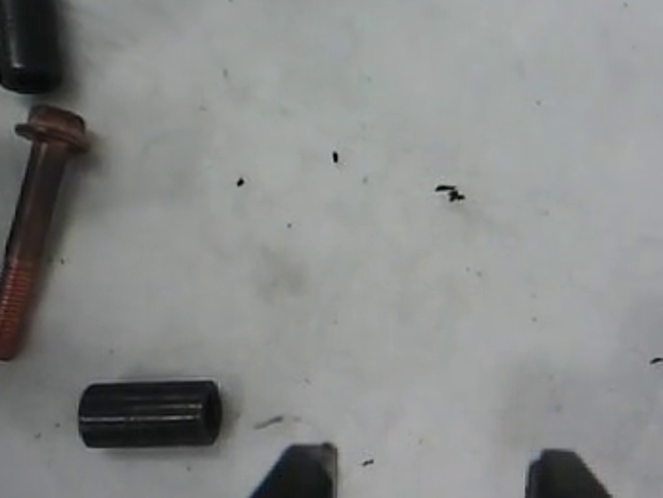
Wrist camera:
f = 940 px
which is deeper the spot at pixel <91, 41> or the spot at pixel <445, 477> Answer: the spot at pixel <91, 41>
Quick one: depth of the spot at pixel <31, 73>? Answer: 11.6 in
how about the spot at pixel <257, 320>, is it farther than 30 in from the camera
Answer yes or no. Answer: no
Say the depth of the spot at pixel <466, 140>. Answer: 10.8 in
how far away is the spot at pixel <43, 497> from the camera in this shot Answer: 10.9 in
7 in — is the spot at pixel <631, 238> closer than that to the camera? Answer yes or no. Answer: no
